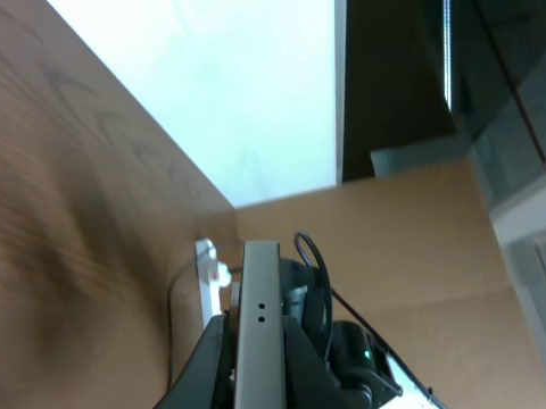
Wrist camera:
Question: Going by depth from the camera, is the surface at (112, 177) the nearer one relative to the surface at (402, 382)?
Answer: No.

Question: As seen in the photo, which lies farther from the camera: the surface at (1, 306) or the surface at (479, 111)?
Answer: Farther: the surface at (479, 111)

Question: the surface at (199, 272) further than 60 in from cam
Answer: No.

Question: Tell me the distance from the camera to the surface at (452, 274).
Answer: That's 42.6 in.

Question: The surface at (271, 27) — depth?
Answer: It's 21.7 in away.

Question: How far apart, point to point, are the surface at (199, 272) and the surface at (479, 111)?
Answer: Somewhere around 125.5 in.

